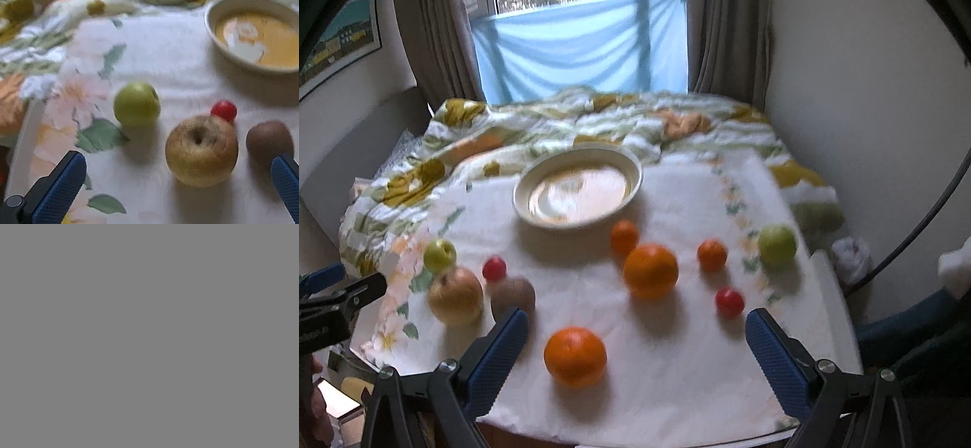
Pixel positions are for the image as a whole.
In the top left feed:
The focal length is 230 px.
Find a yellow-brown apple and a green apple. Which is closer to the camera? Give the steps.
Yellow-brown apple: pixel (201, 151), depth ≈ 19.5 cm
Green apple: pixel (137, 103), depth ≈ 24.3 cm
Depths: 19.5 < 24.3
Answer: yellow-brown apple
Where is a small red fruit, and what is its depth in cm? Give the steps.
Position in the image: (224, 110)
Edges: (214, 104), (236, 115)
Apparent span = sqrt((236 - 214)^2 + (115 - 104)^2) = 25 px
Actual span ≈ 3.0 cm
Depth = focal length * actual span / apparent span = 230 * 3.0 / 25 = 27.6 cm
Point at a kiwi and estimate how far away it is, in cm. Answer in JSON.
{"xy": [269, 138], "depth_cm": 22.3}
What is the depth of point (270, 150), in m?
0.218
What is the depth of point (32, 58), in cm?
62.0
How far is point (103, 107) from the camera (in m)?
0.292
